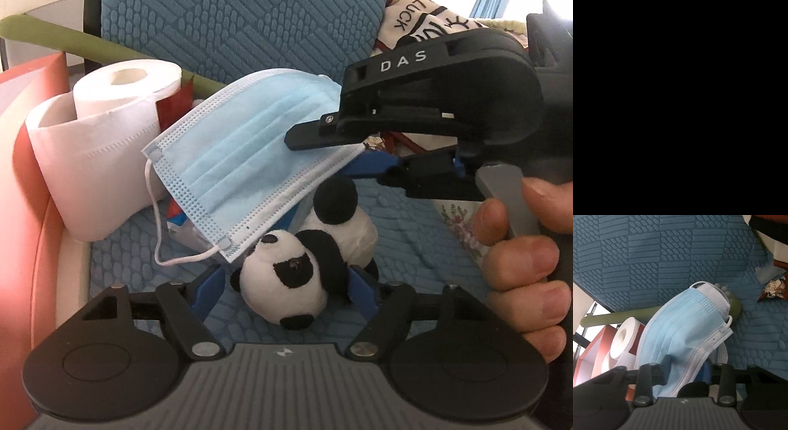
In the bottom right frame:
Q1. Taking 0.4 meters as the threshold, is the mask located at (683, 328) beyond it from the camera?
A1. no

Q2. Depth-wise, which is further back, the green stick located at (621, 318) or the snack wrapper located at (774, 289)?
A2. green stick

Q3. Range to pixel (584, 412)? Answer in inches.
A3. 1.6

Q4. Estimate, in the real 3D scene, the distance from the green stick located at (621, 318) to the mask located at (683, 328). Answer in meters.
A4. 0.216

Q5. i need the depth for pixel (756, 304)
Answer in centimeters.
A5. 21.2

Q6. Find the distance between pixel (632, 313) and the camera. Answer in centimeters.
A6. 29.8

